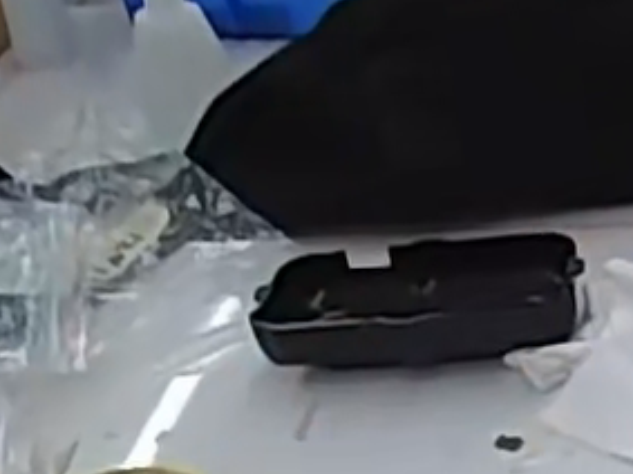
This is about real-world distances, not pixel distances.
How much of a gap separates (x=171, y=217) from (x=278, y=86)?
0.07m

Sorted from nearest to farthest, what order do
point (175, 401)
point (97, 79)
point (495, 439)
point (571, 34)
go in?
point (495, 439) < point (175, 401) < point (571, 34) < point (97, 79)

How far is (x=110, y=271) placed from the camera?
592 mm

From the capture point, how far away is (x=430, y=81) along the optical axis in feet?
1.97

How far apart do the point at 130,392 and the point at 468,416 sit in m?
0.12

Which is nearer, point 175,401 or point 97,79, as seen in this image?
point 175,401

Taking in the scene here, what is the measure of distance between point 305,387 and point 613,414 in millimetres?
113

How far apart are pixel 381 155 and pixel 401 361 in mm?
147

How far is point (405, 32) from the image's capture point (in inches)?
22.76

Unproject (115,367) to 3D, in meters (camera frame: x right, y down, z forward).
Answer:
(-0.069, 0.046, 0.527)

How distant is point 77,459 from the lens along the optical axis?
0.51m

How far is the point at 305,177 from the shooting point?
60.1cm

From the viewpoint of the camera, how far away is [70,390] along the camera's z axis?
1.711ft

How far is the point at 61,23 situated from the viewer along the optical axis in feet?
2.80

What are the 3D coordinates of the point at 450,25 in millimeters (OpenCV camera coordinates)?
(53, -84, 579)

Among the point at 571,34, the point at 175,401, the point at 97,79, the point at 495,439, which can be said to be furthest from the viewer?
the point at 97,79

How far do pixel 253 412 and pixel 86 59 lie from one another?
42.2 cm

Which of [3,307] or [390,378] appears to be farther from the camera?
[3,307]

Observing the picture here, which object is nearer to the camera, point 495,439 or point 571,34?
point 495,439

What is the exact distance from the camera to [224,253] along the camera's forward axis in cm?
57.3

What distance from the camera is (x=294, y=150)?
598mm

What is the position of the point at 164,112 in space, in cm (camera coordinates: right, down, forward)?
(-7.3, -6.1, 74.0)

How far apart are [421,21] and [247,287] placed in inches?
5.06
